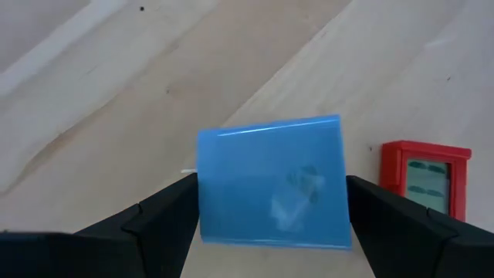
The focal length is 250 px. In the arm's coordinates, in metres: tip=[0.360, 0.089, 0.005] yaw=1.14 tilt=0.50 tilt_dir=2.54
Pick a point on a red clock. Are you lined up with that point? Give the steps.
Red clock: pixel (422, 174)
Spot straight below the gripper: (272, 185)
Gap right in the image: about 0.072 m
Gap up in the image: about 0.004 m
Image right, in the arm's axes = (cos(yaw), sin(yaw)) = (cos(1.14), sin(1.14)) = (0.418, 0.909)
Image up, in the arm's axes = (-sin(yaw), cos(yaw)) = (-0.909, 0.418)
Move = gap right * image right + gap up * image up = 0.072 * (0.418, 0.909) + 0.004 * (-0.909, 0.418) = (0.026, 0.067) m
Target = tip + move = (0.360, 0.089) + (0.026, 0.067) = (0.386, 0.156) m
Distance to move = sqrt(0.026^2 + 0.067^2) = 0.072 m
Lined up (within 0.02 m)? 0.072 >= 0.02, so no
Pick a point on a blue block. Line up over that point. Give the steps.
Blue block: pixel (273, 203)
Spot straight below the gripper: (272, 185)
Gap right in the image: about -0.003 m
Gap up in the image: about -0.006 m
Image right, in the arm's axes = (cos(yaw), sin(yaw)) = (cos(1.14), sin(1.14)) = (0.418, 0.909)
Image up, in the arm's axes = (-sin(yaw), cos(yaw)) = (-0.909, 0.418)
Move = gap right * image right + gap up * image up = -0.003 * (0.418, 0.909) + (-0.006) * (-0.909, 0.418) = (0.004, -0.005) m
Target = tip + move = (0.360, 0.089) + (0.004, -0.005) = (0.364, 0.084) m
Distance to move = sqrt(0.004^2 + (-0.005)^2) = 0.006 m
Lined up already (within 0.02 m)? 0.006 < 0.02, so yes
